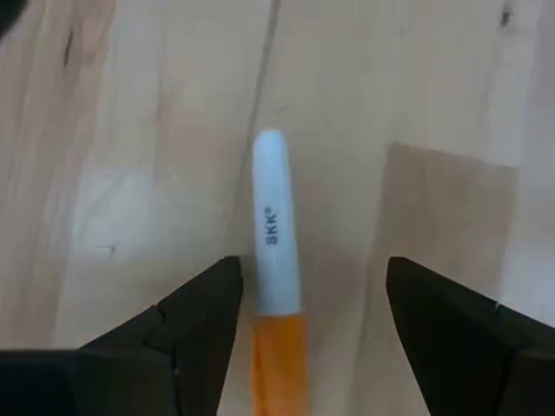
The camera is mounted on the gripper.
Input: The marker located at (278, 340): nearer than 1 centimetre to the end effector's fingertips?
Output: No
